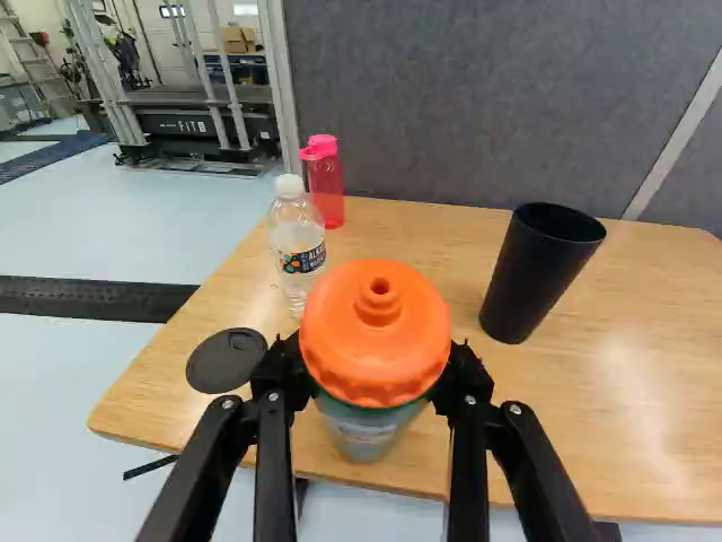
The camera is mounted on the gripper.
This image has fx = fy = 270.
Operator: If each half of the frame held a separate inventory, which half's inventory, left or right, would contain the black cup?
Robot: Right.
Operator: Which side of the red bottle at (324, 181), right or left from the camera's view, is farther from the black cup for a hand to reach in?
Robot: Left.
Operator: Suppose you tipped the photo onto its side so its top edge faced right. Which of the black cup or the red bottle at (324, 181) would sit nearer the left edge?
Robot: The black cup.
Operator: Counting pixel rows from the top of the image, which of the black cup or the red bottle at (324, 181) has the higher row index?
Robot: The black cup.
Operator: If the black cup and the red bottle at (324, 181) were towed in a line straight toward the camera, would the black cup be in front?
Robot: Yes.
